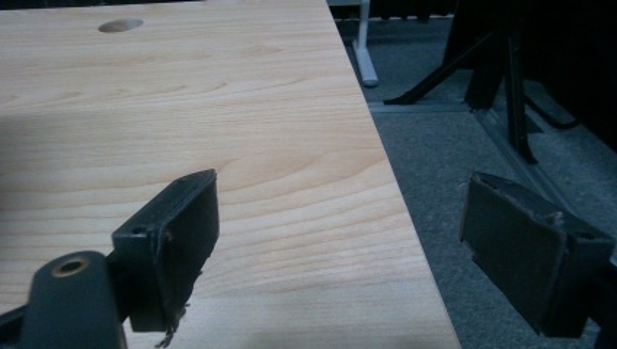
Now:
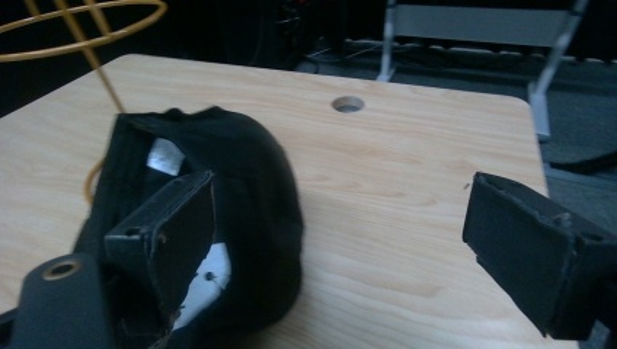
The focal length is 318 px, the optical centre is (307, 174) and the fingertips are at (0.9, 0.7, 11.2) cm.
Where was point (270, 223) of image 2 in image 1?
out of view
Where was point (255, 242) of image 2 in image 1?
out of view
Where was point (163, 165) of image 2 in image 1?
out of view
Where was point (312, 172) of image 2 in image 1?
[55, 92]
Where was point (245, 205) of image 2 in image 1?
out of view
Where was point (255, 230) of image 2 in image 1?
out of view
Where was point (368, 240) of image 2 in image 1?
[132, 140]
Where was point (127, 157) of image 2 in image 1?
out of view
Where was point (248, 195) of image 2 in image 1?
out of view
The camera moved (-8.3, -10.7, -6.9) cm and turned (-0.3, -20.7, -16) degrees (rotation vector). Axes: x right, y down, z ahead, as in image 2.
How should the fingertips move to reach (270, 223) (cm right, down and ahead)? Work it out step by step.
Same point in image 1: out of view, so can't triangulate
Depth by eye ≈ 17.2 cm
Right of the camera = (x - centre x) · depth / focal length = (270 - 307) · 17.2 / 318 = -2.0 cm
Down from the camera = (y - centre y) · depth / focal length = (223 - 174) · 17.2 / 318 = 2.7 cm
From the fingertips = (right, down, depth) - fingertips = (-2.0, 2.7, 17.2) - (0.9, 0.7, 11.2) = (-2.9, 2.0, 6.0) cm
Would the fingertips close on that exact spot? no
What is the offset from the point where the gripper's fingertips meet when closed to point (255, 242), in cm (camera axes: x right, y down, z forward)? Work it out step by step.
Same point in image 1: out of view, so can't triangulate
Depth by eye ≈ 16.2 cm
Right of the camera = (x - centre x) · depth / focal length = (255 - 307) · 16.2 / 318 = -2.6 cm
Down from the camera = (y - centre y) · depth / focal length = (242 - 174) · 16.2 / 318 = 3.5 cm
From the fingertips = (right, down, depth) - fingertips = (-2.6, 3.5, 16.2) - (0.9, 0.7, 11.2) = (-3.5, 2.8, 5.0) cm
Would the fingertips close on that exact spot? no
